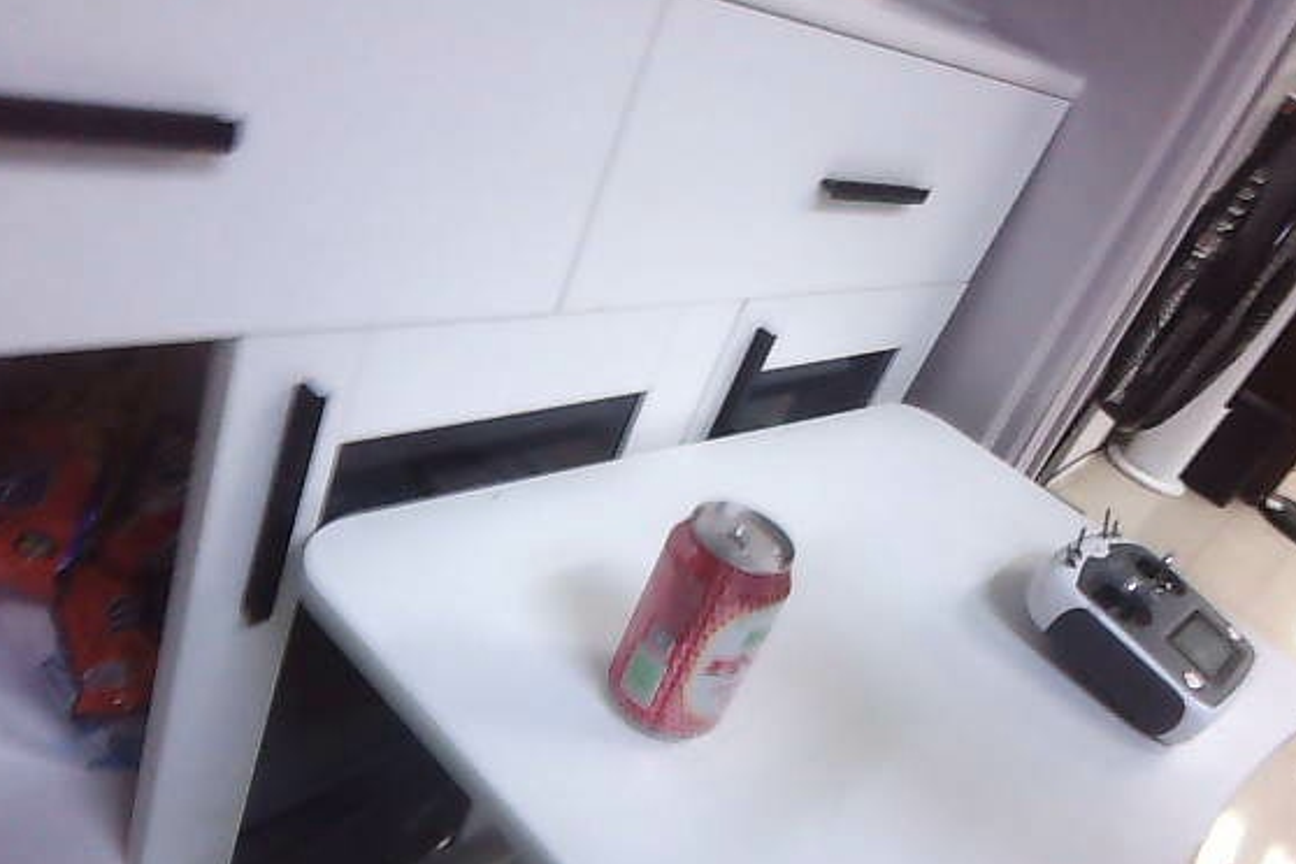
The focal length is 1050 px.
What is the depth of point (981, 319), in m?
1.06
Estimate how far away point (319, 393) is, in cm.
51.6
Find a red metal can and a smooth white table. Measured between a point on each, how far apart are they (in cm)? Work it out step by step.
Red metal can: at (702, 621), depth ≈ 48.8 cm
Smooth white table: at (909, 753), depth ≈ 59.7 cm
Difference in the image plane ≈ 14.5 cm
Depth difference = 59.7 - 48.8 = 10.9 cm
Distance = sqrt(difference in the image plane^2 + depth difference^2) = sqrt(14.5^2 + 10.9^2) = 18.1 cm
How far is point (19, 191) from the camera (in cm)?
37.0
